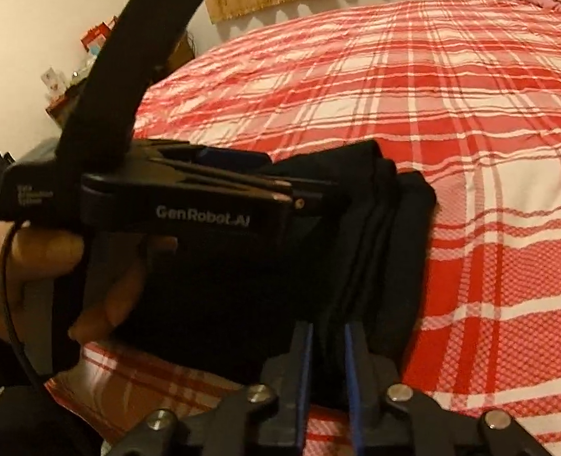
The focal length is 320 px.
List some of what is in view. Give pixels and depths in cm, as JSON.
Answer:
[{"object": "pants", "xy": [387, 233], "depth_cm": 16.1}, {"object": "cluttered dresser", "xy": [75, 78], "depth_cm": 175.3}]

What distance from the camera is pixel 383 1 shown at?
1755 mm

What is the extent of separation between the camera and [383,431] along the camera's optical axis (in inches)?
2.47

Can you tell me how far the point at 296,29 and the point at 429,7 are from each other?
0.459 metres

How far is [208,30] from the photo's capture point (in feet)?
7.621

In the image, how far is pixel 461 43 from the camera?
417mm

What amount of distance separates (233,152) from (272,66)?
457 millimetres

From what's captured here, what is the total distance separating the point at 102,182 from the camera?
98 mm

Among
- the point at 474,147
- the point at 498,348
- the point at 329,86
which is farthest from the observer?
the point at 329,86

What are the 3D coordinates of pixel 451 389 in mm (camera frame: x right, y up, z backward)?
(64, -62, -99)

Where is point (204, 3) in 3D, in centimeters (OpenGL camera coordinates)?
(-68.7, 184.0, -212.9)

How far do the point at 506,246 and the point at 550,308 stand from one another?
0.137 ft

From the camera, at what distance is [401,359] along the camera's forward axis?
12.1 centimetres

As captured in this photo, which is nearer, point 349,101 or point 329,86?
point 349,101

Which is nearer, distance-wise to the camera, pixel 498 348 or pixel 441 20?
pixel 498 348

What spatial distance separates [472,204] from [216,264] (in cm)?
15.4

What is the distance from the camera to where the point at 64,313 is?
14.0 cm

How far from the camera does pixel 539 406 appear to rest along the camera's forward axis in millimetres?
72
